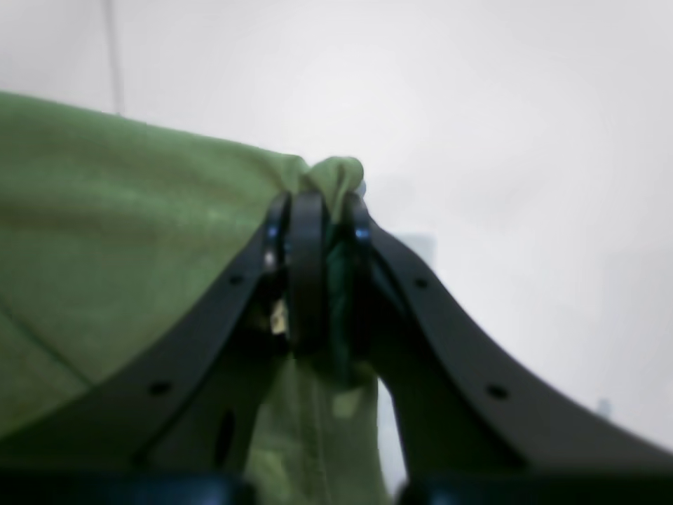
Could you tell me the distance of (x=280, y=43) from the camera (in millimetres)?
124

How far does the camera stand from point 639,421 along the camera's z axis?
0.467 feet

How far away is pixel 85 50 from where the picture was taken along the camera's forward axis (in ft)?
0.413

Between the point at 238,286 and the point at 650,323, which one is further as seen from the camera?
the point at 650,323

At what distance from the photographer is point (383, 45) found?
0.124 meters

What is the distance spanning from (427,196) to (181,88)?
0.296 feet

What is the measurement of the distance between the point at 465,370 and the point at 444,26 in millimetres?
110

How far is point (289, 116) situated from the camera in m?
0.128

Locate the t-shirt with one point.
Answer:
(52,232)

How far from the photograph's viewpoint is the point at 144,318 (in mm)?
132

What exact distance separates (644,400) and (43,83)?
0.786 ft

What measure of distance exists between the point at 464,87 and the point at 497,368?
0.319 ft

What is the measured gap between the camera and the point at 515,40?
12.3cm

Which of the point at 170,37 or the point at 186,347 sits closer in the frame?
the point at 186,347

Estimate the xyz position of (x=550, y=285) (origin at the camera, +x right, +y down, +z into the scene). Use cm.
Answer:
(7.4, 1.1, 13.5)

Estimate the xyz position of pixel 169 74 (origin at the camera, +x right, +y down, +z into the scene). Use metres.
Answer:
(-0.056, -0.059, 0.127)

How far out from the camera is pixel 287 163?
12.9cm

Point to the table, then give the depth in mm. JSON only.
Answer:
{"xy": [544, 175], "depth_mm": 129}

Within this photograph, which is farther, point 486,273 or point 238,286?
point 486,273
